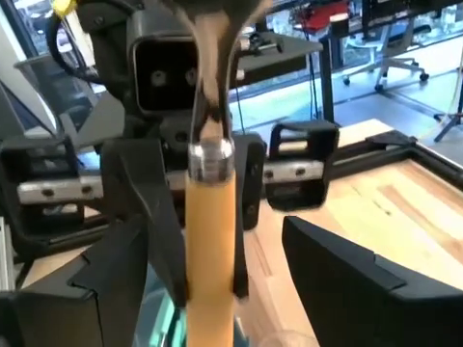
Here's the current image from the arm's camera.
Lateral shift needed to align the end effector with the handle at (210, 198)?
=> 0.6 centimeters left, roughly.
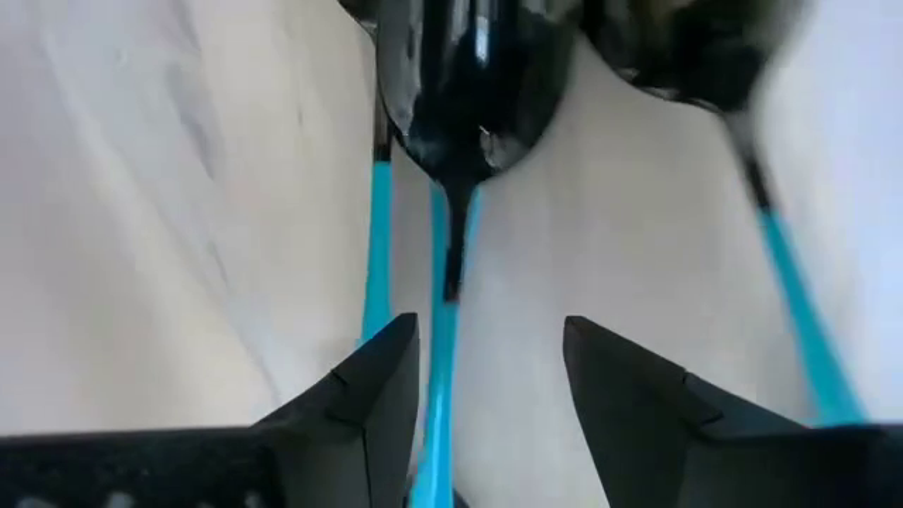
Lateral shift needed to align the end effector with the teal handle at (835, 400)?
=> 9.2 centimeters right, roughly.
